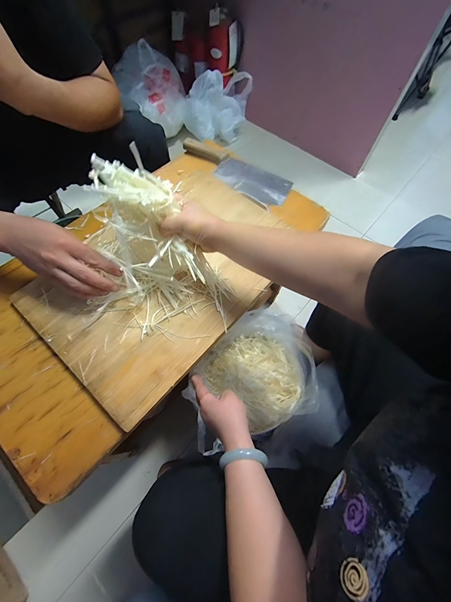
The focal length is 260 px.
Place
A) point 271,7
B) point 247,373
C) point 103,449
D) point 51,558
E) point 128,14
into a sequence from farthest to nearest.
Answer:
1. point 128,14
2. point 271,7
3. point 51,558
4. point 247,373
5. point 103,449

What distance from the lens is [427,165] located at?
1366mm

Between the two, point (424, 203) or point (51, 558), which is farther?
point (424, 203)

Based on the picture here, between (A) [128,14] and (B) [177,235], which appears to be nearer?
(B) [177,235]

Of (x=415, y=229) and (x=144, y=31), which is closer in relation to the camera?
(x=415, y=229)

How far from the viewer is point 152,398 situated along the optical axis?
39.4cm

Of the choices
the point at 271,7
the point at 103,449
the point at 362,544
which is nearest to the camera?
the point at 362,544

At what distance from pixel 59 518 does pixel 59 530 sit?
2.7 cm

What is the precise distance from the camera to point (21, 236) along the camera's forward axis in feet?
1.25

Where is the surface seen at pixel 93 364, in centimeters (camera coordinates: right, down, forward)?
(-20.6, 9.8, 41.0)

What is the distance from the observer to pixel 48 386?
411 mm

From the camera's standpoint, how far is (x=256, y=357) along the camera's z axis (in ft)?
2.12

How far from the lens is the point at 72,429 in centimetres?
38.6

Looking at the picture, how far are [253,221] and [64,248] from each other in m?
0.36

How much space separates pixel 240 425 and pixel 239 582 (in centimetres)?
16.2

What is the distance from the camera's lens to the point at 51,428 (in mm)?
382

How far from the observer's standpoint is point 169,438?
0.78 metres

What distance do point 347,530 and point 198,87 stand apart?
1.74m

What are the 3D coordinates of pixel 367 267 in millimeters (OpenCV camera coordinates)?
(158, -37, 292)

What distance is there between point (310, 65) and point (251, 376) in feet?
5.12

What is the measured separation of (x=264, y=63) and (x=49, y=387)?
1808 mm

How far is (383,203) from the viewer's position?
1416 mm

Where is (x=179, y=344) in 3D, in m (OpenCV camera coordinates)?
(-0.076, 0.072, 0.433)
